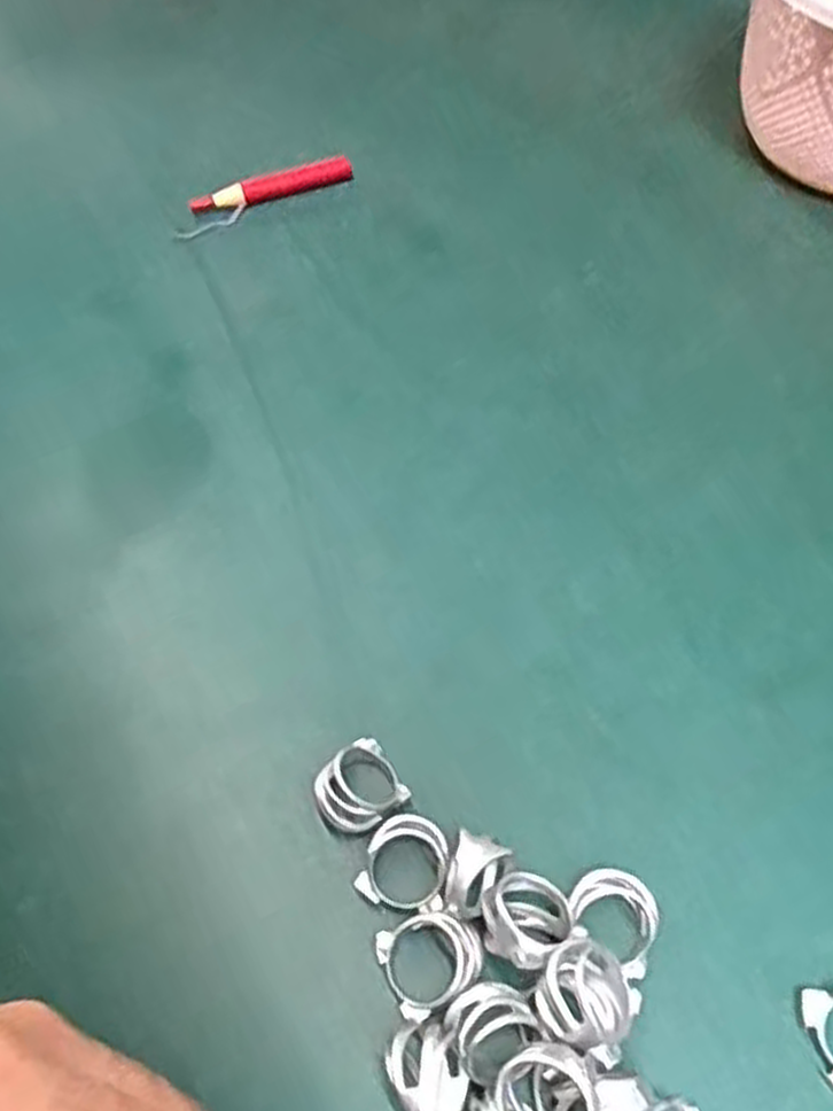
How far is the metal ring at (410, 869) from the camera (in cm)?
24.9
